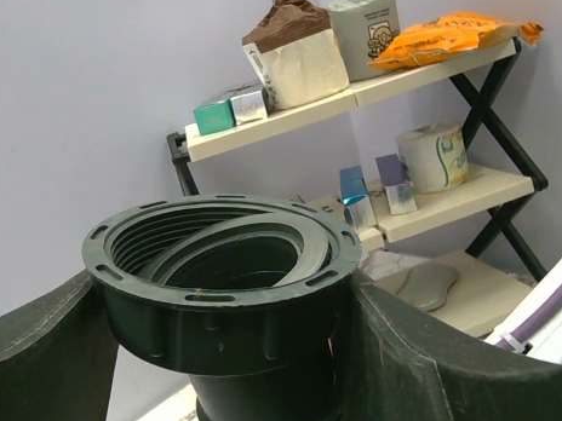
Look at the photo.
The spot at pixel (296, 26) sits 64 centimetres from the camera.
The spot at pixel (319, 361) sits 12 centimetres from the camera.
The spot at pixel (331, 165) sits 106 centimetres from the camera.
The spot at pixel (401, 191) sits 72 centimetres from the camera.
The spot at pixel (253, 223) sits 14 centimetres from the camera.
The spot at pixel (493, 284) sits 85 centimetres from the camera.
